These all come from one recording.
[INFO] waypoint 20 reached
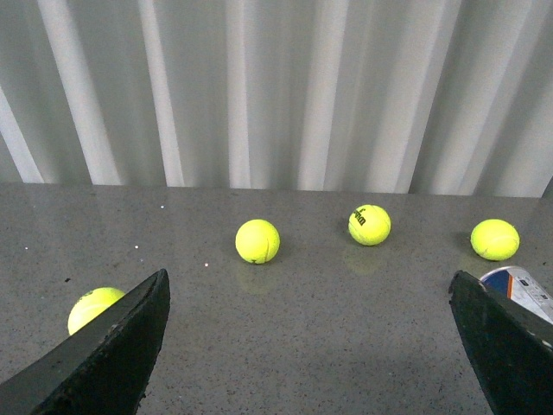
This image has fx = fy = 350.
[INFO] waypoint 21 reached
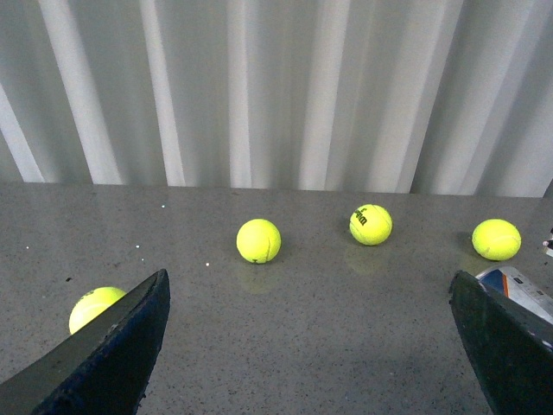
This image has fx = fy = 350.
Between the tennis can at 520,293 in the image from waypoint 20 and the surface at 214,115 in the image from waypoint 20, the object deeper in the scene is the surface at 214,115 in the image from waypoint 20.
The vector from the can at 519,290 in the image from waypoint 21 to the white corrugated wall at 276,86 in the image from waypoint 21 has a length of 494 mm.
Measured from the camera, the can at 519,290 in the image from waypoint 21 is 407 mm away.
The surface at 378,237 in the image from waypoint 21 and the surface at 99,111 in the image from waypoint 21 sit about 550 mm from each other.
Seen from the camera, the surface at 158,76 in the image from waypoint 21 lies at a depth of 602 mm.
